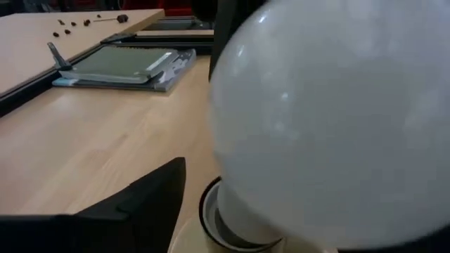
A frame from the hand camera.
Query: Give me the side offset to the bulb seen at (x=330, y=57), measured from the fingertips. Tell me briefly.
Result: My estimate is 1.4 cm right.
